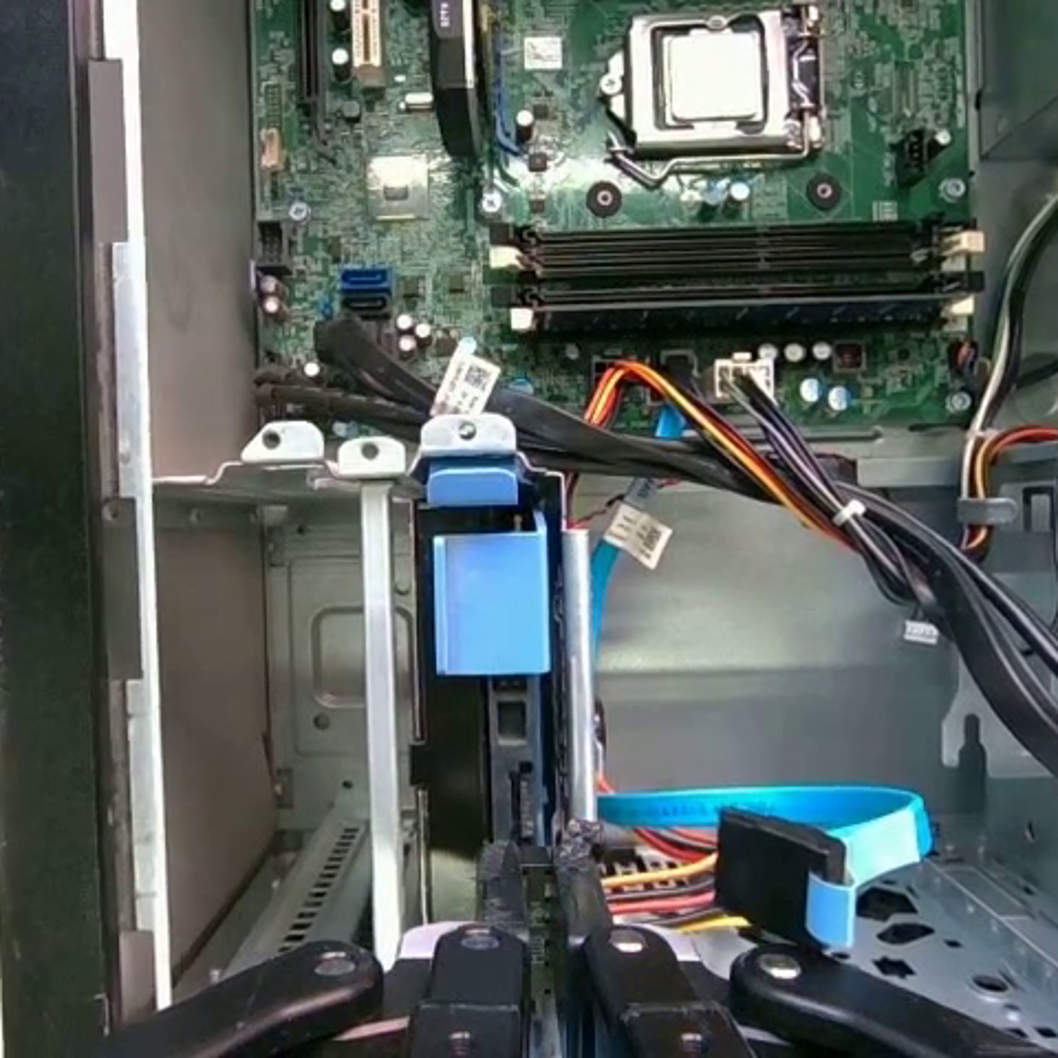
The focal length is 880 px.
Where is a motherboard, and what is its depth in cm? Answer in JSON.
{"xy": [699, 188], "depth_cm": 29.6}
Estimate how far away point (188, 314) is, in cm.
23.9
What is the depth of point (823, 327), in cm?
29.4
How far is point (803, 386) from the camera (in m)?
0.29
